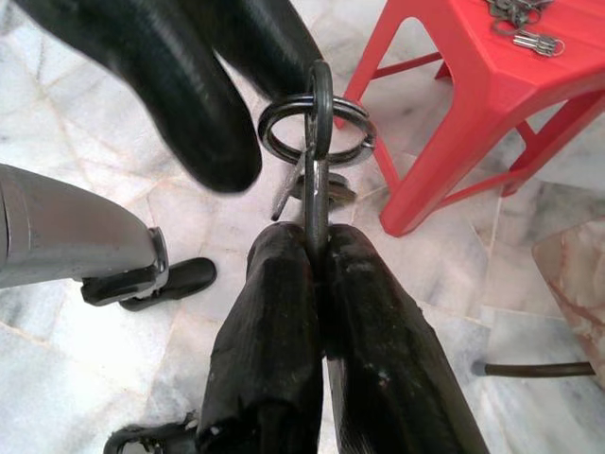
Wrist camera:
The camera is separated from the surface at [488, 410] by 75.3 cm.
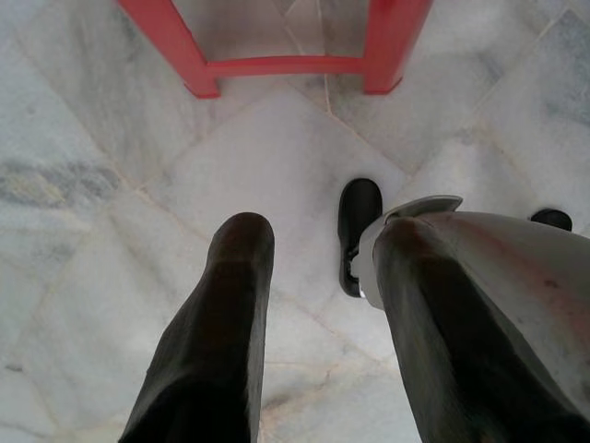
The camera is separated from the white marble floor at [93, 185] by 65.9 cm.
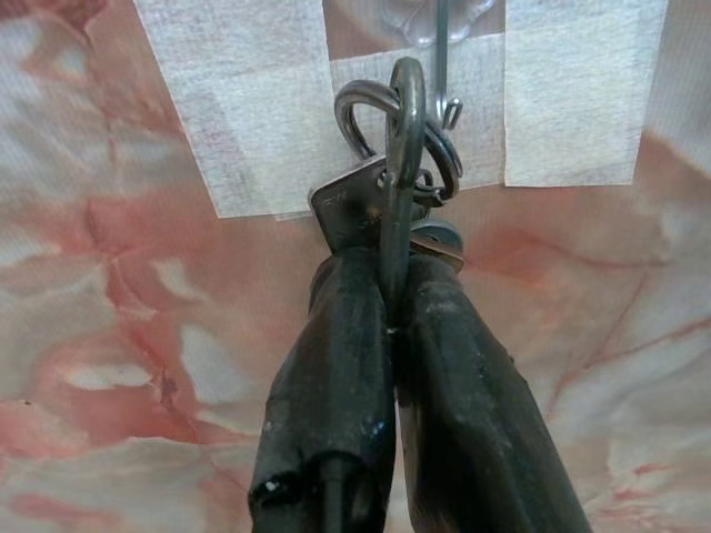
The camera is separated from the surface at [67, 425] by 16.6 cm.
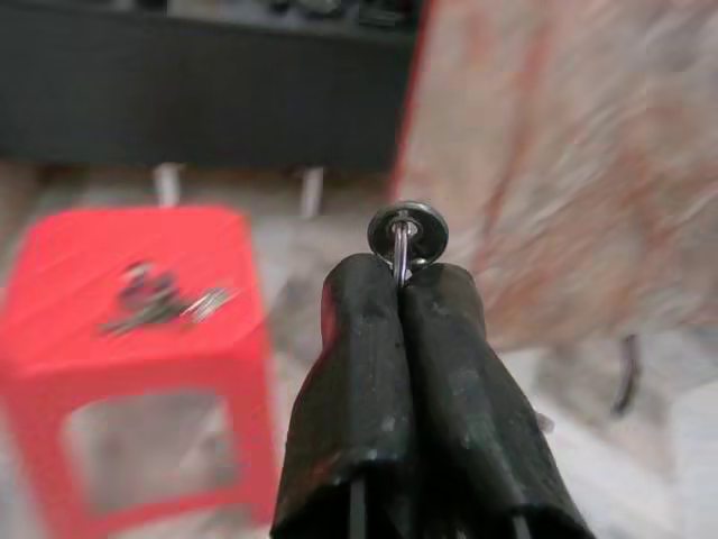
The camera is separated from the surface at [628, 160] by 61.8 cm.
